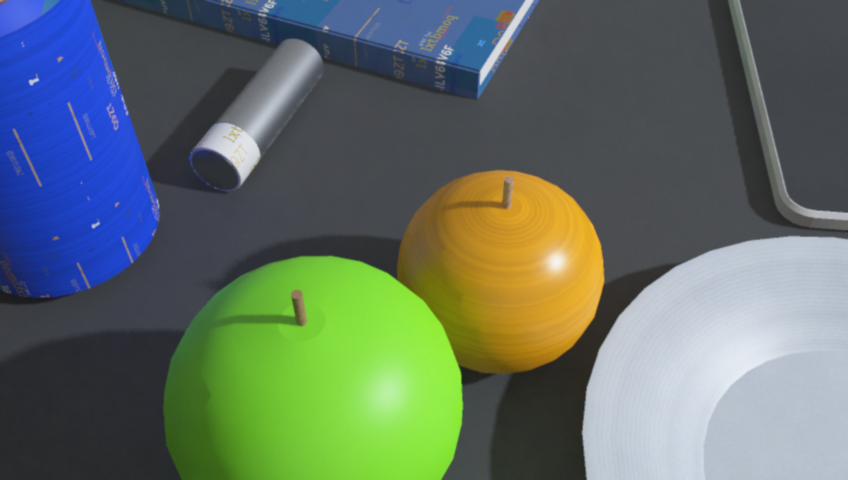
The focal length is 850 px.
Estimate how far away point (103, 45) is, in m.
0.249
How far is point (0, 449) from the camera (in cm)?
24.6
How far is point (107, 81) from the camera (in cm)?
24.9
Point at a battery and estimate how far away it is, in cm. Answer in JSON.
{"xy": [257, 116], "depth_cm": 31.4}
